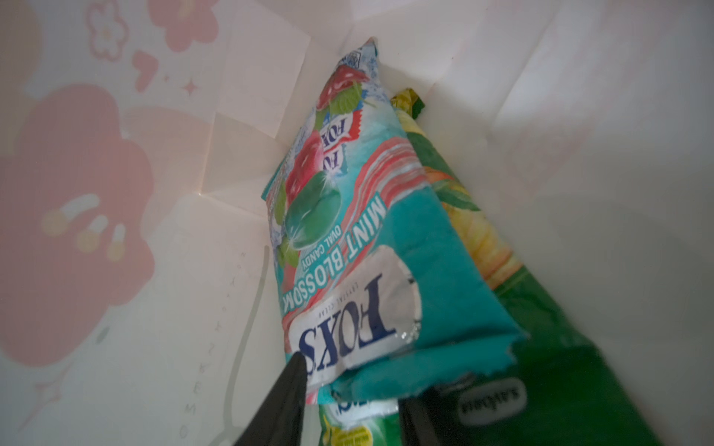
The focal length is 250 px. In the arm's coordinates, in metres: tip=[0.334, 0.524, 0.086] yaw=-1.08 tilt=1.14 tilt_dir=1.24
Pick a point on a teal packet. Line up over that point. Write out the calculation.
Teal packet: pixel (355, 178)
Spot straight below the gripper: (348, 364)
Gap right in the image ~ 0.005 m
Gap up in the image ~ 0.070 m
Image right, in the arm's axes = (cos(yaw), sin(yaw)) = (cos(-1.08), sin(-1.08)) = (0.471, -0.882)
Image up, in the arm's axes = (-sin(yaw), cos(yaw)) = (0.882, 0.471)
Move = gap right * image right + gap up * image up = 0.005 * (0.471, -0.882) + 0.070 * (0.882, 0.471) = (0.064, 0.029) m
New position = tip + move = (0.334, 0.524) + (0.064, 0.029) = (0.398, 0.553) m
Length of the move = sqrt(0.064**2 + 0.029**2) = 0.070 m
Already lined up (within 0.02 m)? 0.070 >= 0.02, so no
